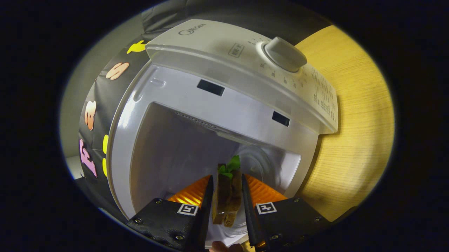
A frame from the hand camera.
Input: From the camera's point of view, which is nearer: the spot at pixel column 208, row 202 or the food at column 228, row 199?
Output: The spot at pixel column 208, row 202
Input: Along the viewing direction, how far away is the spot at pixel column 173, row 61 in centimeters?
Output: Around 7.1 cm
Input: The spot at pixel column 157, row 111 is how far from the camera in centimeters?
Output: Around 9.2 cm
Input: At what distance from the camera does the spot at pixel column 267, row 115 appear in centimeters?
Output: Around 10.5 cm
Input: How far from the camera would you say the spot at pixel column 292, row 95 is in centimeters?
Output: Around 7.9 cm
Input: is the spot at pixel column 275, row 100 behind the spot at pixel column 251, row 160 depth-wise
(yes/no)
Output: No
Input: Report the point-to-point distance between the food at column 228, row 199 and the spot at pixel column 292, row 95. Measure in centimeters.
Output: Around 13.1 cm
